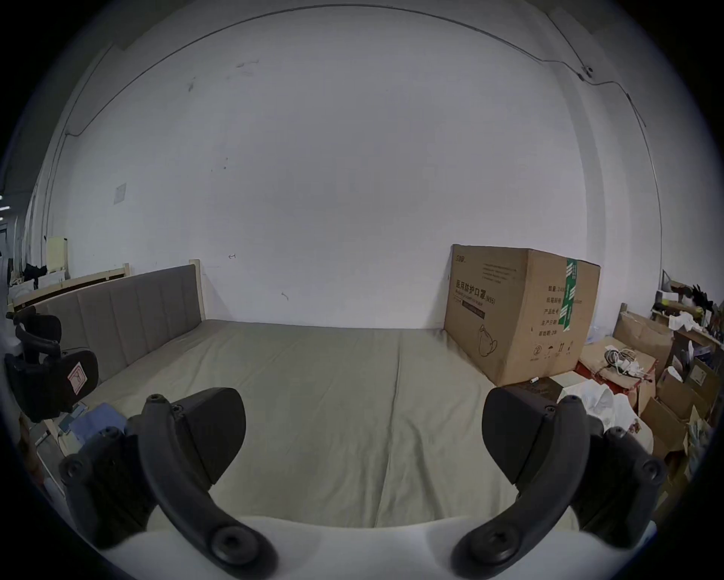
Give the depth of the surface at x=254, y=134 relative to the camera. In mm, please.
Seen from the camera, the surface at x=254, y=134 lies at a depth of 935 millimetres.
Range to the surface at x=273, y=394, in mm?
The estimated depth of the surface at x=273, y=394 from the camera is 575 millimetres.
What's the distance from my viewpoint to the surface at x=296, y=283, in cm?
Relative to the camera, the surface at x=296, y=283 sits at a depth of 113.2 centimetres.
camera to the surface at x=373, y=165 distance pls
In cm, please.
The estimated depth of the surface at x=373, y=165 from the camera is 101.6 centimetres.
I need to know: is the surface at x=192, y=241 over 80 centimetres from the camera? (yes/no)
Yes
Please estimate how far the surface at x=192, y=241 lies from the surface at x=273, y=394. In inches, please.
Measured point to point, the surface at x=192, y=241 and the surface at x=273, y=394 are 43.2 inches apart.
